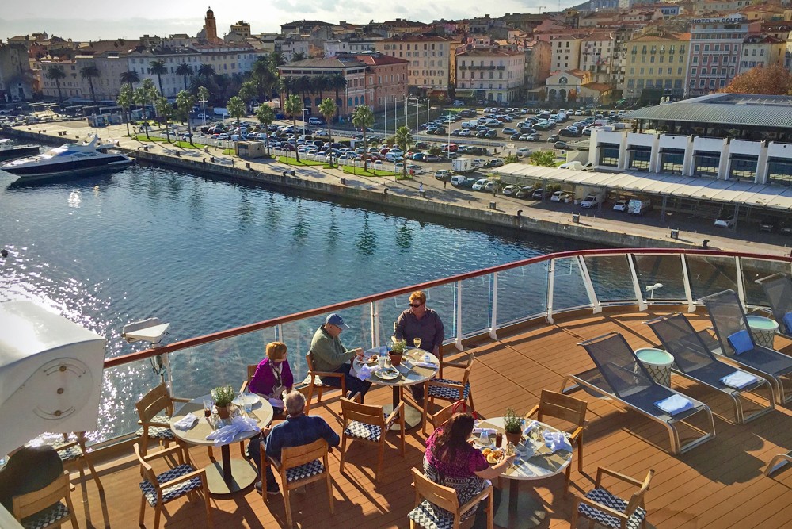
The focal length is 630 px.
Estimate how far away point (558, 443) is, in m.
4.668
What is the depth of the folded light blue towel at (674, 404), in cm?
568.4
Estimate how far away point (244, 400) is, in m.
5.246
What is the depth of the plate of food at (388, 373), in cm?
582.8
